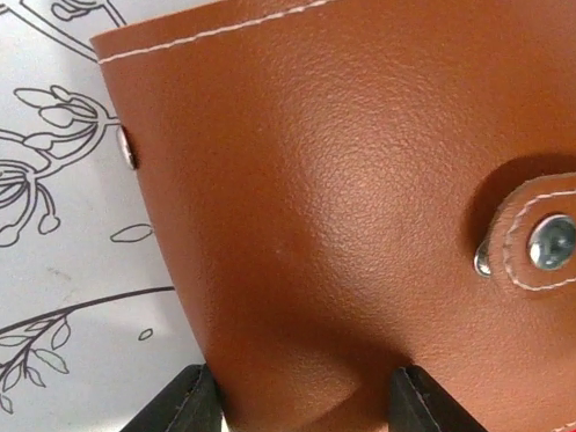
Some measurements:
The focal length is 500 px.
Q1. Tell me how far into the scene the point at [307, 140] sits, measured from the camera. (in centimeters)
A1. 7.3 centimeters

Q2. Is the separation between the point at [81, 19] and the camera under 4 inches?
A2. yes

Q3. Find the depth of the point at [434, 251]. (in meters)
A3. 0.084 meters

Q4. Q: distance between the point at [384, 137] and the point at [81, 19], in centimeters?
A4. 4.9 centimeters

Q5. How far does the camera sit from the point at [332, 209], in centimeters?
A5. 7.7 centimeters

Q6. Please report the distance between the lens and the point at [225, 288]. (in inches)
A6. 3.1 inches

